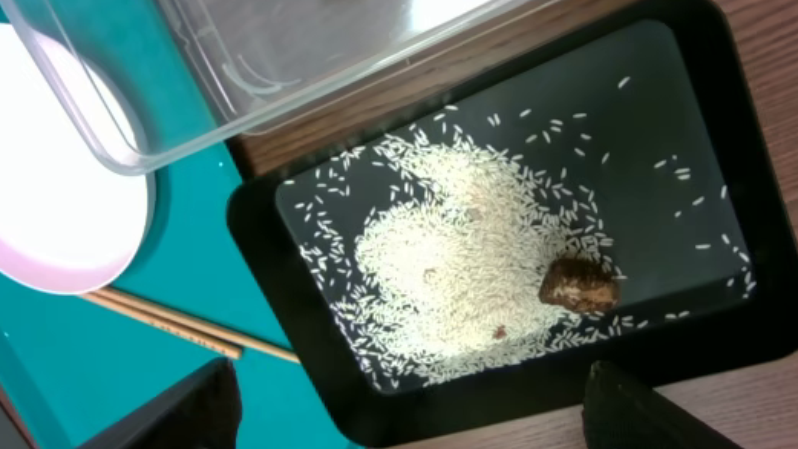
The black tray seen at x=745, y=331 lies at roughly 26.6 cm from the camera.
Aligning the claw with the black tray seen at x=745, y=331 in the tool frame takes 18.1 cm to the right and 10.2 cm down.
